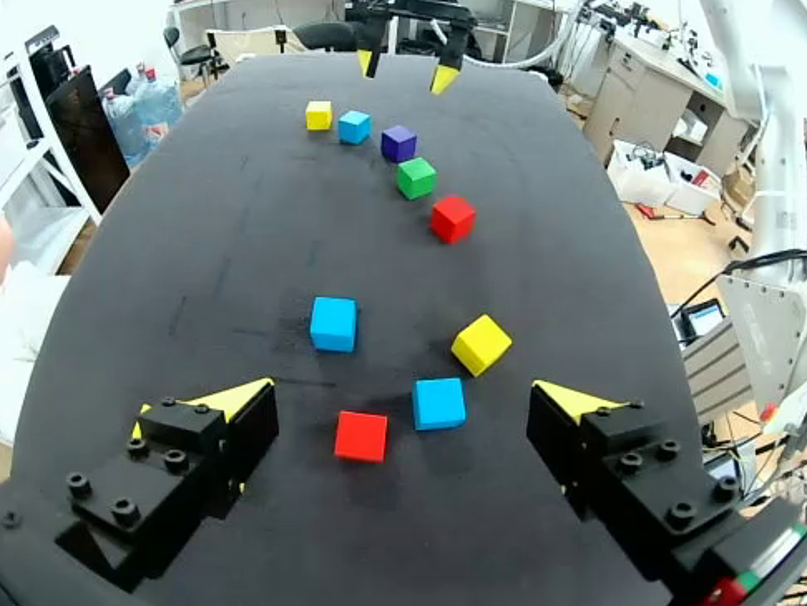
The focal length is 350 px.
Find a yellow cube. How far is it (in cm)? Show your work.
Location: (479, 346)
Opposite edges: (462, 361), (499, 327)
Size in the image = √((499 - 462)² + (361 - 327)²) = 50 px
Real size ≈ 3.7 cm
Distance = focal length · real size / size in the image = 350 · 3.7 / 50 = 25.9 cm
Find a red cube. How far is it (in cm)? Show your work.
Location: (454, 216)
Opposite edges: (437, 234), (468, 202)
Size in the image = √((468 - 437)² + (234 - 202)²) = 45 px
Real size ≈ 4.3 cm
Distance = focal length · real size / size in the image = 350 · 4.3 / 45 = 33.4 cm
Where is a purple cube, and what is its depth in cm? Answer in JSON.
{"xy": [397, 141], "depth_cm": 39.2}
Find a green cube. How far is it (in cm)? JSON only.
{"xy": [415, 176], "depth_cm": 35.6}
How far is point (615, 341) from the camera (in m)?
0.28
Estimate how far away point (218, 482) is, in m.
0.06
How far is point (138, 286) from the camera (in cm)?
27.8
